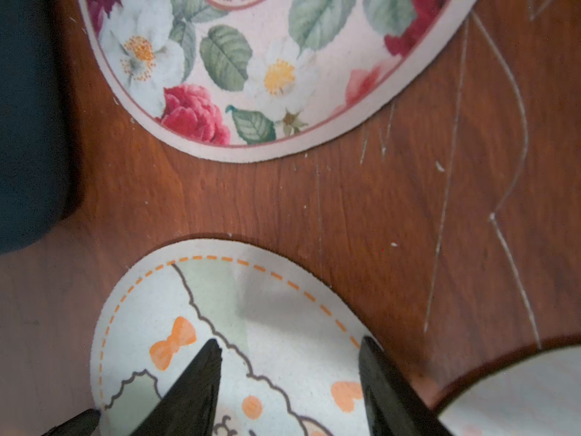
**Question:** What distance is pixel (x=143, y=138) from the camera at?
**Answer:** It's about 5 inches away.

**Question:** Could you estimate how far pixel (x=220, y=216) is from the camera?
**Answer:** It's 4 inches away.

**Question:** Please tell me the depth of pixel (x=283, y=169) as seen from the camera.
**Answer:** Around 4 inches.

